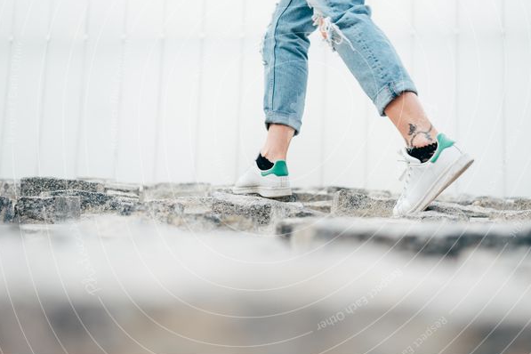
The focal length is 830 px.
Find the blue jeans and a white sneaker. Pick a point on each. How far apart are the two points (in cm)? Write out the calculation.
Blue jeans: at (333, 4), depth ≈ 244.0 cm
White sneaker: at (430, 175), depth ≈ 230.0 cm
Gap across the image ≈ 56.1 cm
Depth gap = 244.0 − 230.0 = 14.0 cm
Total distance = √(gap across the image² + depth gap²) = √(56.1² + 14.0²) = 57.8 cm
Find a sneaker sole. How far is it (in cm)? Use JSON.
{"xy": [442, 182], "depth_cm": 229.8}
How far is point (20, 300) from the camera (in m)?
2.61
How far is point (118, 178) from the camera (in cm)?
284.9
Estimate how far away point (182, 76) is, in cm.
296.8
